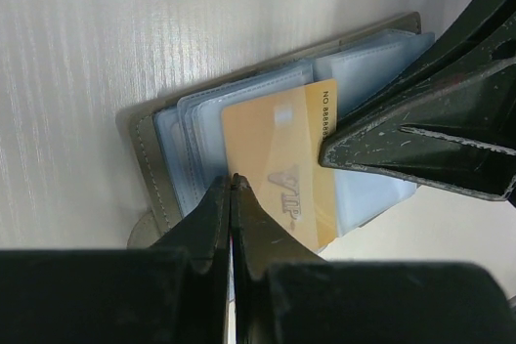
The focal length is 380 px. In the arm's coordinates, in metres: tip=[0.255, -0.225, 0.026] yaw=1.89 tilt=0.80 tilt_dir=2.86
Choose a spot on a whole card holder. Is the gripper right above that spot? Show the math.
Whole card holder: pixel (163, 216)
Where the gripper would land: (213, 174)
Offset right in the picture ≈ -0.023 m
Offset up in the picture ≈ -0.012 m
Picture right, in the arm's axes = (cos(yaw), sin(yaw)) = (cos(1.89), sin(1.89)) = (-0.314, 0.949)
Picture up, in the arm's axes = (-sin(yaw), cos(yaw)) = (-0.949, -0.314)
Move = offset right · picture right + offset up · picture up = -0.023 · (-0.314, 0.949) + (-0.012) · (-0.949, -0.314) = (0.019, -0.018) m
New position = tip + move = (0.255, -0.225) + (0.019, -0.018) = (0.274, -0.243) m
Length of the move = √(0.019² + (-0.018)²) = 0.026 m
Lined up (within 0.02 m)? 0.026 ≥ 0.02, so no
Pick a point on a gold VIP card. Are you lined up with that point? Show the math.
Gold VIP card: pixel (275, 131)
Where the gripper would land: (213, 174)
Offset right in the picture ≈ 0.022 m
Offset up in the picture ≈ 0.019 m
Picture right, in the arm's axes = (cos(yaw), sin(yaw)) = (cos(1.89), sin(1.89)) = (-0.314, 0.949)
Picture up, in the arm's axes = (-sin(yaw), cos(yaw)) = (-0.949, -0.314)
Move = offset right · picture right + offset up · picture up = 0.022 · (-0.314, 0.949) + 0.019 · (-0.949, -0.314) = (-0.025, 0.015) m
New position = tip + move = (0.255, -0.225) + (-0.025, 0.015) = (0.230, -0.210) m
Length of the move = √((-0.025)² + 0.015²) = 0.029 m
Lined up (within 0.02 m)? 0.029 ≥ 0.02, so no
